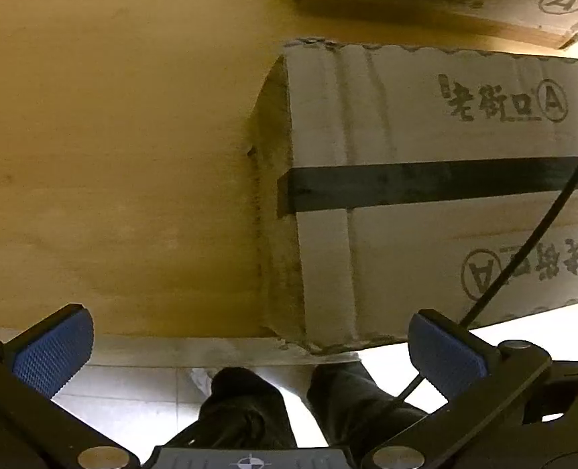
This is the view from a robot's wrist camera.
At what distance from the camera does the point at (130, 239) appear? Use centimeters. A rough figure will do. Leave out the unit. 27
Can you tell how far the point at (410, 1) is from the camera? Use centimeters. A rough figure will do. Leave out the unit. 28
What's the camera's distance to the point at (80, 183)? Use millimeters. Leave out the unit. 265
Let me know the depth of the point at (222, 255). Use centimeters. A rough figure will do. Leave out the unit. 28
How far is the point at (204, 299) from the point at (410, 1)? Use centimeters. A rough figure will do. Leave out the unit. 22
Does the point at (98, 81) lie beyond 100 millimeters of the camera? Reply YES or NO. YES
